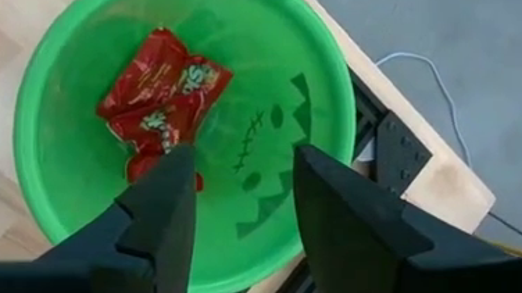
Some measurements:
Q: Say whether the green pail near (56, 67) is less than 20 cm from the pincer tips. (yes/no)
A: Yes
